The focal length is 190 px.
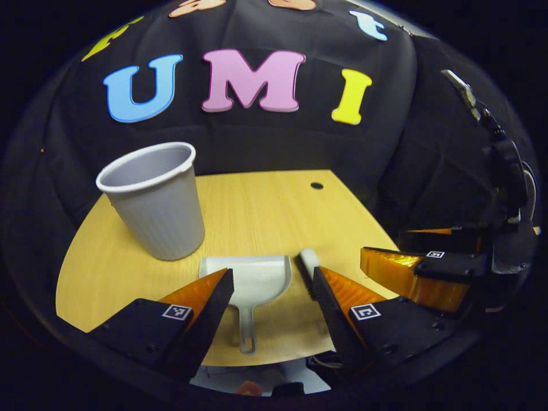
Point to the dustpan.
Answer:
[253, 277]

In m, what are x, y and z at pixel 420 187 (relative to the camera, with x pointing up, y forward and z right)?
(0.100, 0.653, 0.695)

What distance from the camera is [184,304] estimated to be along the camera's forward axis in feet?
0.273

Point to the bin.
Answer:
(156, 200)

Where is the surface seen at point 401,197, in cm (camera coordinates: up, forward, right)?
(4.8, 72.4, 61.1)

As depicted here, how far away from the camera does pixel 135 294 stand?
0.712 ft

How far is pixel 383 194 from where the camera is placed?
78.1 centimetres

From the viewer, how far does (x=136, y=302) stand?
2.59 inches

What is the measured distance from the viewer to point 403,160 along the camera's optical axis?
64.4cm

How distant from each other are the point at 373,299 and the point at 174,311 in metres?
0.110

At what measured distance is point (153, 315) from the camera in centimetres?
6.1

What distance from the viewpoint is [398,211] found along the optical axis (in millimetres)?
766

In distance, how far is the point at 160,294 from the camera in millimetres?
232

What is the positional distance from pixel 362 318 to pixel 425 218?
951 millimetres
